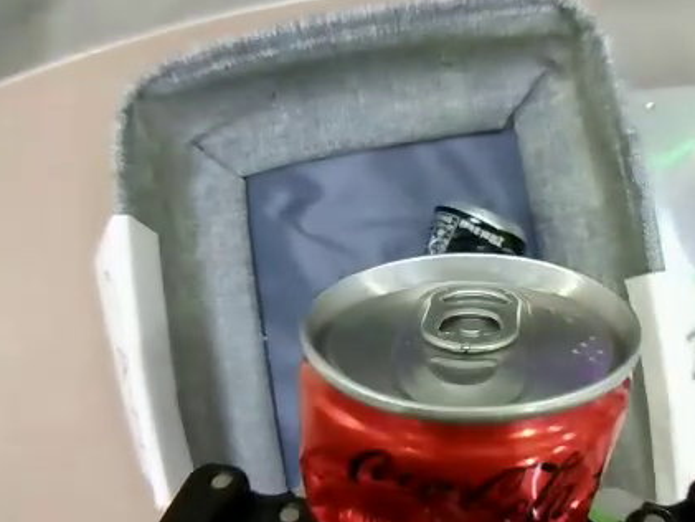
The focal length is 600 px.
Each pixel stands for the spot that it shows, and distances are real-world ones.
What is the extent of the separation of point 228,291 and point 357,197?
0.297 feet

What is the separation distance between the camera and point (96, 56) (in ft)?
1.176

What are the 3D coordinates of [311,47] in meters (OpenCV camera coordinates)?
(-0.018, -0.100, 0.268)

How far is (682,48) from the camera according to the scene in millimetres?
1142

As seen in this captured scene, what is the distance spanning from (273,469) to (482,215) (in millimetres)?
184

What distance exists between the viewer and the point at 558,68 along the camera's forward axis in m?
0.268

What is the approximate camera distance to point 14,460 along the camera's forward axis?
1.059 feet

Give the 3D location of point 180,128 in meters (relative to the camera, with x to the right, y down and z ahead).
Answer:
(-0.089, -0.071, 0.306)

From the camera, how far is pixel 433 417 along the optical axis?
86 mm

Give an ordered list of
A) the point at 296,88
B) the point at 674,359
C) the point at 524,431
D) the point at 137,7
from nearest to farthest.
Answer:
the point at 524,431
the point at 674,359
the point at 296,88
the point at 137,7

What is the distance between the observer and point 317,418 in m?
0.098

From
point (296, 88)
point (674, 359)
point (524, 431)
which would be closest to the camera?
point (524, 431)

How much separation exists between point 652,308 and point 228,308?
223 mm

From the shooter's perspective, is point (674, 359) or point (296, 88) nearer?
point (674, 359)

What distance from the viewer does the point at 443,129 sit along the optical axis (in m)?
0.332

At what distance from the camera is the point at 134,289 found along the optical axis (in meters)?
0.253

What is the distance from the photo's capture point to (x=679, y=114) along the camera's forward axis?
428mm

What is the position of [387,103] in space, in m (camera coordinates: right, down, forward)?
(0.020, -0.085, 0.316)

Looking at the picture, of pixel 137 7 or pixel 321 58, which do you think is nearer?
pixel 321 58

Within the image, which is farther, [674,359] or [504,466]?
[674,359]

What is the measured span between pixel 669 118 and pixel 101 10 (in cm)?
146.1

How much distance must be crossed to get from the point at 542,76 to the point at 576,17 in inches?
2.32

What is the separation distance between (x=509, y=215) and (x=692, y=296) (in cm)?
19.9
